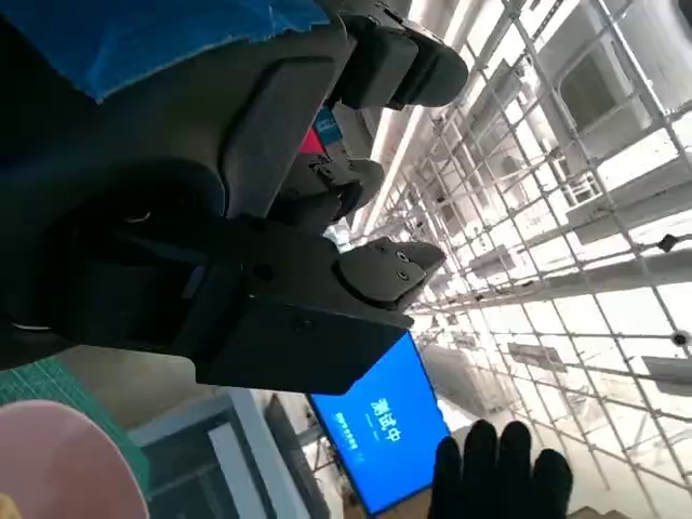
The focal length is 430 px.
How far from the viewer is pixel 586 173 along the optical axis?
8.833ft

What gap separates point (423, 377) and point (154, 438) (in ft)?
2.35

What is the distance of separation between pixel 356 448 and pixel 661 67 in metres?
2.24

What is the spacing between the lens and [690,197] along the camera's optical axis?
2132 millimetres

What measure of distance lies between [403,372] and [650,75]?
2.04 metres

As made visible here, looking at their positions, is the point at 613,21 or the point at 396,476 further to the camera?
the point at 613,21

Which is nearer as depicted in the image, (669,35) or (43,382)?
(43,382)

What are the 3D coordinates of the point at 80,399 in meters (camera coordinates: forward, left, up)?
(0.441, 0.277, -0.144)

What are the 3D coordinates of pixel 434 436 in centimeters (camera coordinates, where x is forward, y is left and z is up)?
(123.3, -26.1, -50.8)

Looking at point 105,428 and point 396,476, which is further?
point 396,476

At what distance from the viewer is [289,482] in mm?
995

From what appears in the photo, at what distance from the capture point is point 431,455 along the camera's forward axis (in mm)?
1241

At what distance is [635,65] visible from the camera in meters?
2.10

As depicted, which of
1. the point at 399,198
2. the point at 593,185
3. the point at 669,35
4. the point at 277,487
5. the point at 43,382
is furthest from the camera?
the point at 399,198

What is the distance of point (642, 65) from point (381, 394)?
84.19 inches

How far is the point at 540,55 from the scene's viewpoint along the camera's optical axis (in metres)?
2.63

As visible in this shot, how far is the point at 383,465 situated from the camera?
121.5 cm

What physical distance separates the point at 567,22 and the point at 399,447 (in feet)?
8.07

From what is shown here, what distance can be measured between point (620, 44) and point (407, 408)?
2152 millimetres

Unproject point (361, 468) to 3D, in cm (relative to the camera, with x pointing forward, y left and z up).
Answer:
(120.2, -4.9, -58.8)

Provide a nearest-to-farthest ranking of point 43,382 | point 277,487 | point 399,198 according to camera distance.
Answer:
point 43,382, point 277,487, point 399,198

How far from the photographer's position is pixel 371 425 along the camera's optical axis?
118.7cm

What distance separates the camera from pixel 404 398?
3.919ft
